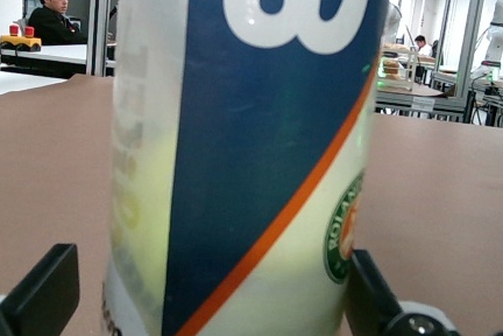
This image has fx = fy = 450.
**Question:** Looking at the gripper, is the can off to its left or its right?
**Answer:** Right.

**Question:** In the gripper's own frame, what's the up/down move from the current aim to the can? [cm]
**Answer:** Up by 6.9 centimetres.

